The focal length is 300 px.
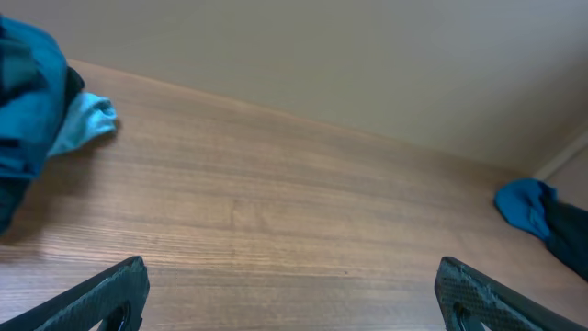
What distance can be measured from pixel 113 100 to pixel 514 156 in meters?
0.968

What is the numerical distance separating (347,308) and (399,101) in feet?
1.576

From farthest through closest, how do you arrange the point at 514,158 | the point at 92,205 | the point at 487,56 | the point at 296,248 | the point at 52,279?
the point at 514,158 → the point at 487,56 → the point at 296,248 → the point at 92,205 → the point at 52,279

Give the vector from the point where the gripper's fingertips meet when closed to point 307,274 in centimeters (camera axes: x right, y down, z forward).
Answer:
(1.5, 8.2, 22.4)

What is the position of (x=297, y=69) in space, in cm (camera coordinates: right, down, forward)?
(0.6, -18.3, 56.5)

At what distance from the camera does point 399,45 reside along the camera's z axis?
0.565m

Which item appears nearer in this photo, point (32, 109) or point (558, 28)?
point (32, 109)

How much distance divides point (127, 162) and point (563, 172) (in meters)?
1.084

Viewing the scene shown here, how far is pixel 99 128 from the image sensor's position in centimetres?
34.8

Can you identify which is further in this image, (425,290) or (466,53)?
(466,53)

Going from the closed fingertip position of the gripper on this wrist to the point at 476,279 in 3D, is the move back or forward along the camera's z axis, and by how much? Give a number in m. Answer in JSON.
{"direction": "back", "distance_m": 0.019}

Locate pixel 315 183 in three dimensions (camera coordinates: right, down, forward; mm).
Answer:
(32, 26, 456)

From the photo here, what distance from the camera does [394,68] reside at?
1.946ft

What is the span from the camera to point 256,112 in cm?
57.0

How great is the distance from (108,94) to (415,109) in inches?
23.45

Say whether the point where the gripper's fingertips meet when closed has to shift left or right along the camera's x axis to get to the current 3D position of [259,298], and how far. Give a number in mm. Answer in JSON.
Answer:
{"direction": "left", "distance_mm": 31}

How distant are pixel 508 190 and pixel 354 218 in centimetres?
50.5

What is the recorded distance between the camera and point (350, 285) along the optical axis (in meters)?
0.328

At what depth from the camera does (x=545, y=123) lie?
29.94 inches

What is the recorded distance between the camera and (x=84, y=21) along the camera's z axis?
459mm

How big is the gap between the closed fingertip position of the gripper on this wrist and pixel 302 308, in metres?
0.216

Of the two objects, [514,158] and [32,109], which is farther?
[514,158]

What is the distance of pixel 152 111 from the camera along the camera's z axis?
1.477ft

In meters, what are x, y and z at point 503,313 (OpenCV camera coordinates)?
(0.047, 0.033, 0.066)

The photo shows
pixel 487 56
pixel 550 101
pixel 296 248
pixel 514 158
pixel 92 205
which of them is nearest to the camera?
pixel 92 205

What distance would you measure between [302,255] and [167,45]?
411 mm

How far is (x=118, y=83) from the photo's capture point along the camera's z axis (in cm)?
47.8
